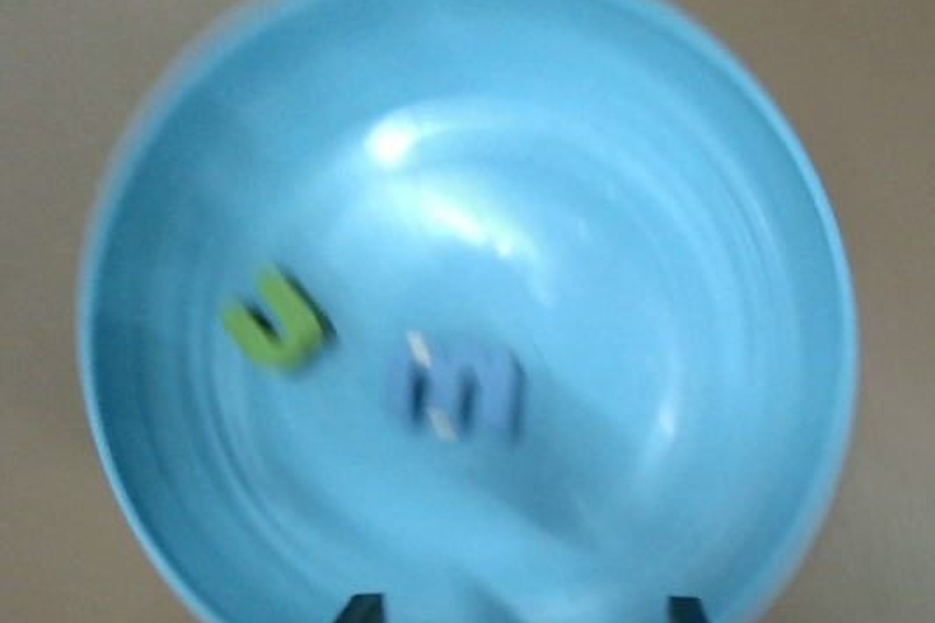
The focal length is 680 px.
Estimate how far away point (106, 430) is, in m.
0.178
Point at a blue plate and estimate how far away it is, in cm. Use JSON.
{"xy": [555, 408], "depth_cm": 19.6}
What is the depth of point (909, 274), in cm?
19.4
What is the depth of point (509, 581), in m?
0.200
